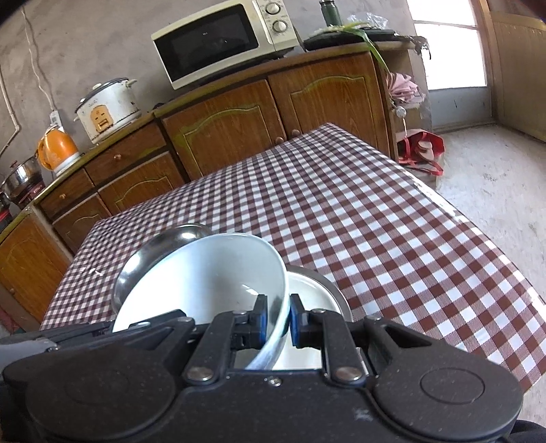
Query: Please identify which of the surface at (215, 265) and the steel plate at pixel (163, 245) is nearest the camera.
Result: the surface at (215, 265)
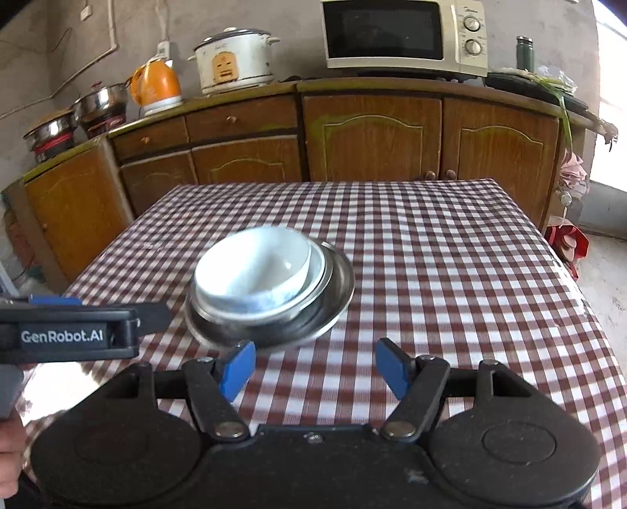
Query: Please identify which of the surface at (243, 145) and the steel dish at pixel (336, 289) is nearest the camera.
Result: the steel dish at pixel (336, 289)
